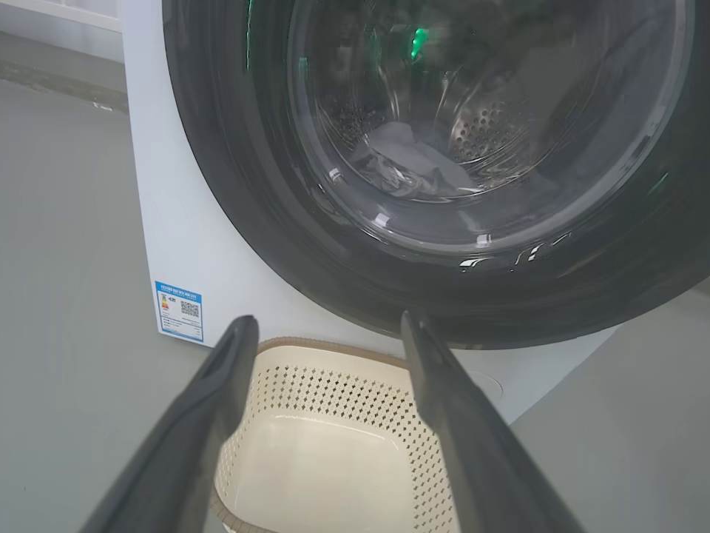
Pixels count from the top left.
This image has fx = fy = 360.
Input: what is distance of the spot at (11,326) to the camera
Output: 48.2 centimetres
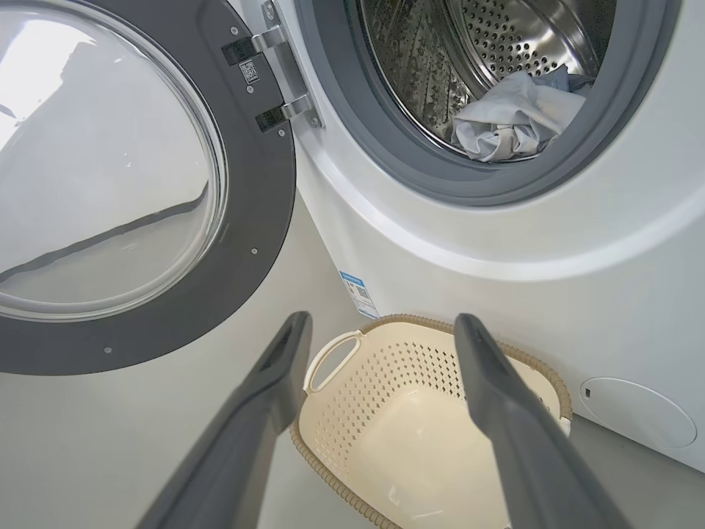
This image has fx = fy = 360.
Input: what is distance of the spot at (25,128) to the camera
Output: 32.0 centimetres
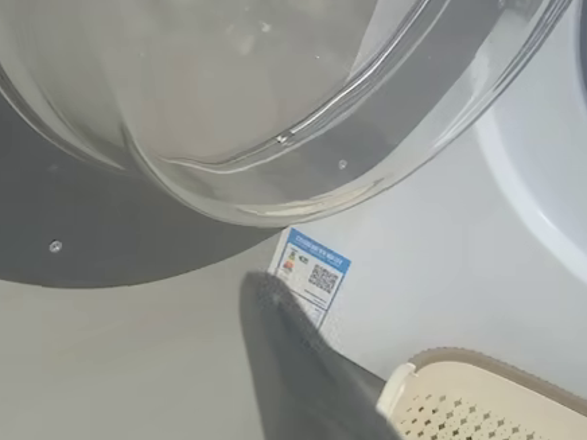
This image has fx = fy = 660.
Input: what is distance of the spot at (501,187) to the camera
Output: 54.1 centimetres
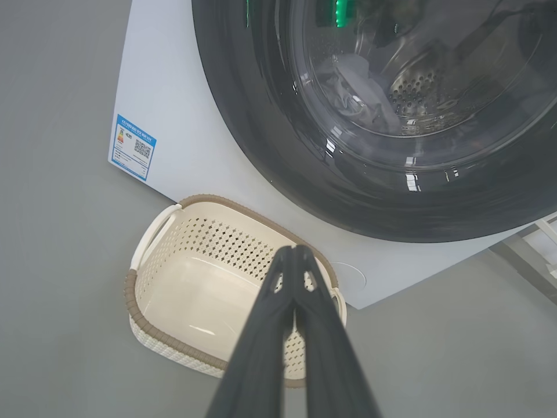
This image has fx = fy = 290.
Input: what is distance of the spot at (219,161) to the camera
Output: 42.8 centimetres
